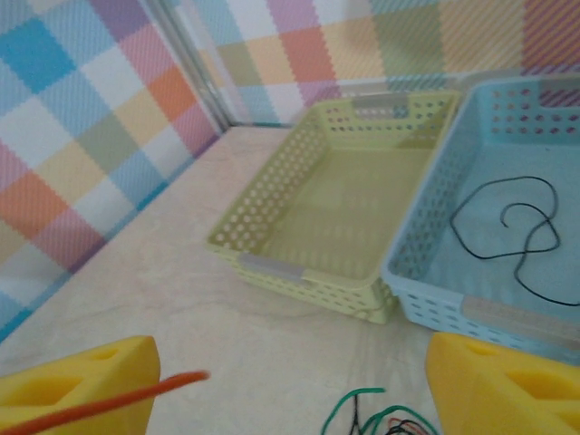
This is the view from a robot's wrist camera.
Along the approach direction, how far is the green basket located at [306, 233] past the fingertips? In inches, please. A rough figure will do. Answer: 13
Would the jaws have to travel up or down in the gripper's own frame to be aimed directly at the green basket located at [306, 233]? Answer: down
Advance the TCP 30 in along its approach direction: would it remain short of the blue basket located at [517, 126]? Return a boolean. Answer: false
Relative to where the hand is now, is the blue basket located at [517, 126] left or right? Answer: right
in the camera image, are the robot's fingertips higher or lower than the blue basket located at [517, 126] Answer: lower
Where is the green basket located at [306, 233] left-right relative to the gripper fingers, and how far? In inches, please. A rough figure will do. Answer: 1 right
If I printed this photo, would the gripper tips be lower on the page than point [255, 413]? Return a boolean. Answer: false
